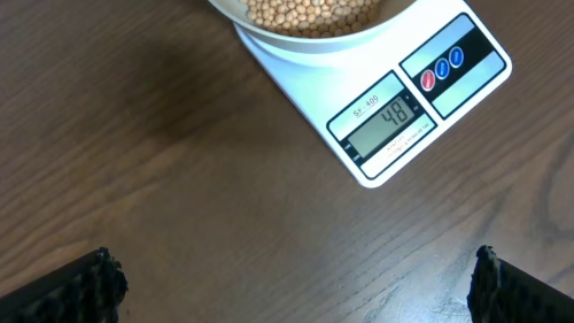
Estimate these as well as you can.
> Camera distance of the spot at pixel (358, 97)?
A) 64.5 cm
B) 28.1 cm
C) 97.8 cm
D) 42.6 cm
B)
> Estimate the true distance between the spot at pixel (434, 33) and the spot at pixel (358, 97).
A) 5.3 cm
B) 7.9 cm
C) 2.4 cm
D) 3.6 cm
B)
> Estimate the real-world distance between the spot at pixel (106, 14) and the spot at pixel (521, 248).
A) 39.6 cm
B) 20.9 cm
A)
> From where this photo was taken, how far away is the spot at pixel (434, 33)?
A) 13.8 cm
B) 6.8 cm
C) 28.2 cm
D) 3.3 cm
C)
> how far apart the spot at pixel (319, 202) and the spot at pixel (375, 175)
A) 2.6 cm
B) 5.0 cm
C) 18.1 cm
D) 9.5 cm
B)
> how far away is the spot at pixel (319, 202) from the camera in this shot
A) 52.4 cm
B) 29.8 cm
B)
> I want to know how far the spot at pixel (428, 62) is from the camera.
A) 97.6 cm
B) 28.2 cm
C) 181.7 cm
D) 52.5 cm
B)
